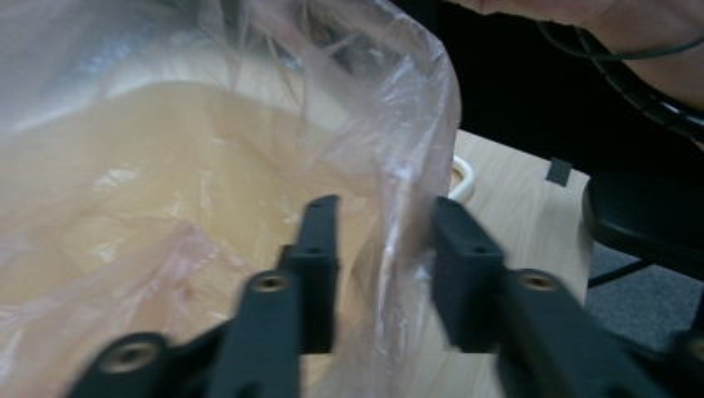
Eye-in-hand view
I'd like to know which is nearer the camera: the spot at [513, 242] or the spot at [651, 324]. spot at [513, 242]
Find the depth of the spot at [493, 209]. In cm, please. 33.8
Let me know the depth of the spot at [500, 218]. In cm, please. 33.1
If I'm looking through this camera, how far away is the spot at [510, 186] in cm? 36.6
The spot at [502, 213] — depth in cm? 33.6
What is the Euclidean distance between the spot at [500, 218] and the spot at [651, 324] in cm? 95.3
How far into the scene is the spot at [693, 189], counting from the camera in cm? 29.7
